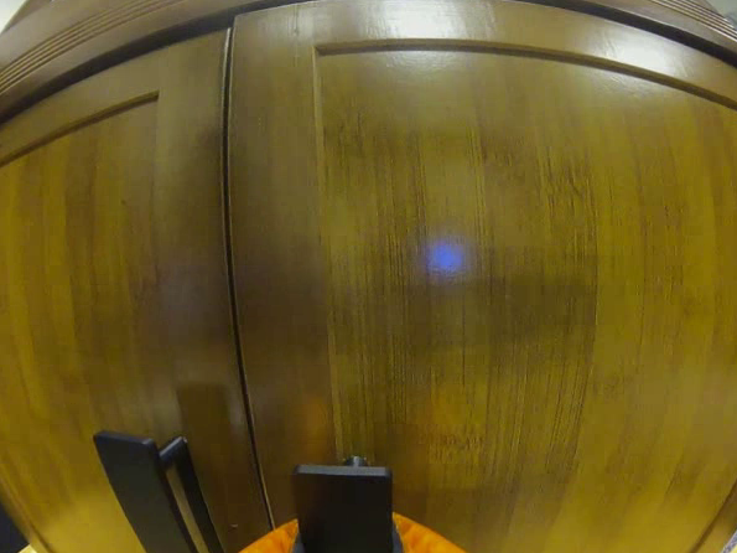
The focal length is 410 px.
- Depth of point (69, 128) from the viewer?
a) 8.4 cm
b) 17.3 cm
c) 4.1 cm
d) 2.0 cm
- b) 17.3 cm
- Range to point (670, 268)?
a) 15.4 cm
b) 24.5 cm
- a) 15.4 cm
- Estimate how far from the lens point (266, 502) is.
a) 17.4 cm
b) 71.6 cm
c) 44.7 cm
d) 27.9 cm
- a) 17.4 cm
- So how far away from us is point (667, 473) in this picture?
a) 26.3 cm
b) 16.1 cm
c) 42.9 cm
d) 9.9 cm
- b) 16.1 cm
